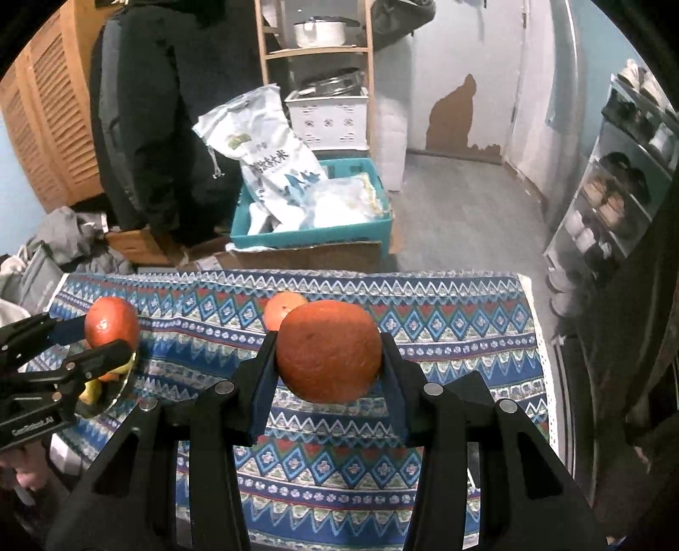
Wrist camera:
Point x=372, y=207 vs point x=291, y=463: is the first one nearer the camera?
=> No
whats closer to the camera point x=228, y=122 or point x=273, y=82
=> Point x=228, y=122
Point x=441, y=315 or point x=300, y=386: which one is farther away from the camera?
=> Point x=441, y=315
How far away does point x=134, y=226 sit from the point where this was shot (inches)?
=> 25.6 inches
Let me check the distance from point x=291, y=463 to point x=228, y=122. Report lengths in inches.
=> 24.3 inches
